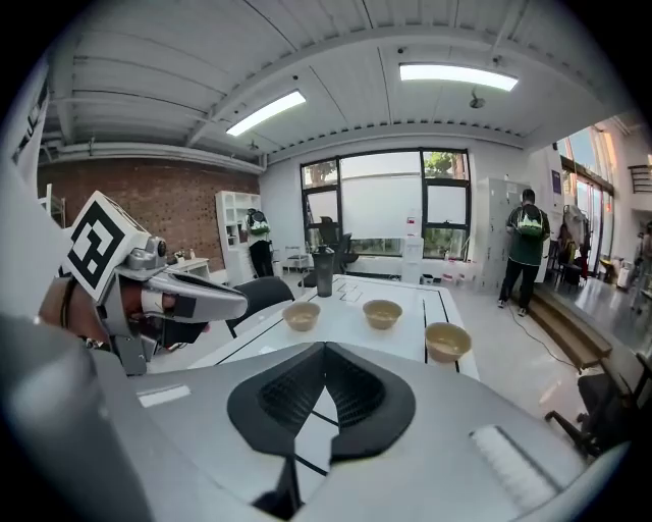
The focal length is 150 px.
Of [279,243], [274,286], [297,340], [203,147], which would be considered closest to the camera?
[297,340]

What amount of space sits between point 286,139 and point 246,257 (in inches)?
98.74

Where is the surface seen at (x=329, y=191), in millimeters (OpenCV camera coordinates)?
(80, -1621, 3186)

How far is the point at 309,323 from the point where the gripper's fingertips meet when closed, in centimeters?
33.3

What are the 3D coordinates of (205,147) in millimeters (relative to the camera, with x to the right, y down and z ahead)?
(-2315, -2261, 2063)

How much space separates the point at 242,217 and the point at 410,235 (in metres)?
3.296

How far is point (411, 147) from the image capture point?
2.272 meters

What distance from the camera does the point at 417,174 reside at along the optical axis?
2392 millimetres

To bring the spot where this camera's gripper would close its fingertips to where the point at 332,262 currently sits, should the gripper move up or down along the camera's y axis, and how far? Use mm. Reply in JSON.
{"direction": "up", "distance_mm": 63}

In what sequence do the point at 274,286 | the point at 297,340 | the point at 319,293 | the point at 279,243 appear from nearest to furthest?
1. the point at 297,340
2. the point at 319,293
3. the point at 274,286
4. the point at 279,243

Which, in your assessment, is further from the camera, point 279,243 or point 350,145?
point 279,243

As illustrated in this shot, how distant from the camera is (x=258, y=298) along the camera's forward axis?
2.764 feet

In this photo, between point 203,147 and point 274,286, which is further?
point 203,147

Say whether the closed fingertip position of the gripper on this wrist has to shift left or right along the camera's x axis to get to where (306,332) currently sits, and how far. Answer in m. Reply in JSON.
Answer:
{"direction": "left", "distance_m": 0.051}

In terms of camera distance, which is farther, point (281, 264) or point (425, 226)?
point (281, 264)

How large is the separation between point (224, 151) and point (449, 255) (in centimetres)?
504.6

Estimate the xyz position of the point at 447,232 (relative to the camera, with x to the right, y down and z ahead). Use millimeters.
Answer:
(2341, -617, 2478)

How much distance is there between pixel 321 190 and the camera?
3.223 metres

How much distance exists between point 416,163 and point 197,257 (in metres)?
4.432

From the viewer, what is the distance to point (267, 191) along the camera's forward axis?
353.4cm

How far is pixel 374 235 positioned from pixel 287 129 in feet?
8.625

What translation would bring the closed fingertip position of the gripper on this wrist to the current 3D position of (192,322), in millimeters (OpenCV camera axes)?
(-117, 0, 4)

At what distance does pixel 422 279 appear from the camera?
238.1 cm

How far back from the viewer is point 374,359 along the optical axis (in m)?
0.076

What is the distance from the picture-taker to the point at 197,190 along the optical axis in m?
2.202

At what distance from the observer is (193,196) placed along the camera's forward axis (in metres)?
2.149

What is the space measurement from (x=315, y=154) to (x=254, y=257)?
251.6cm
